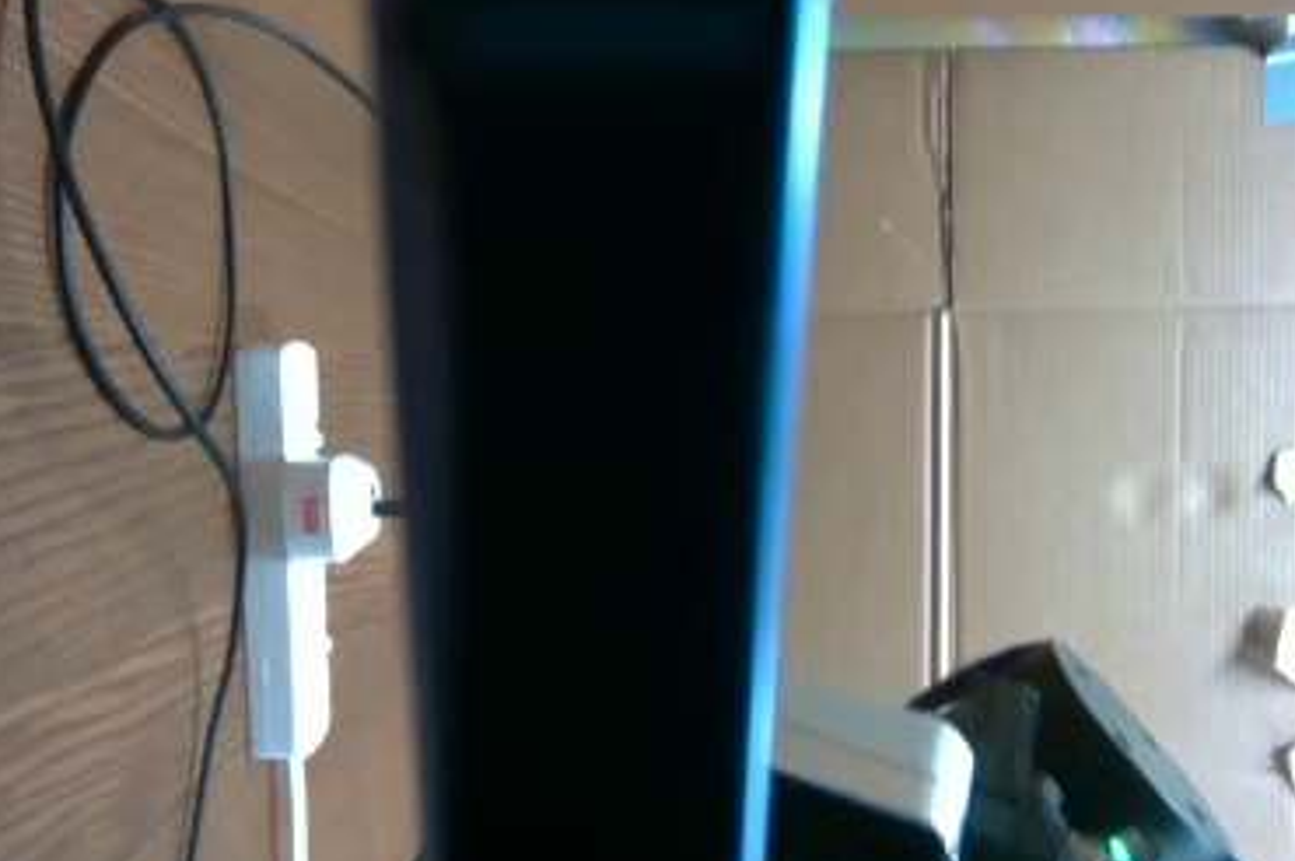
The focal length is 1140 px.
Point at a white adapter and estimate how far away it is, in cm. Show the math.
Pixel: (309, 491)
Edges: (304, 344), (319, 739)
Apparent size = sqrt((319 - 304)**2 + (739 - 344)**2) = 395 px
Physical size ~ 20.1 cm
Distance from the camera = focal length * physical size / apparent size = 1140 * 20.1 / 395 = 58.0 cm
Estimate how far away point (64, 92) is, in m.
0.391
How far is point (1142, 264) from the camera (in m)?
0.914
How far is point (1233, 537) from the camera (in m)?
0.924
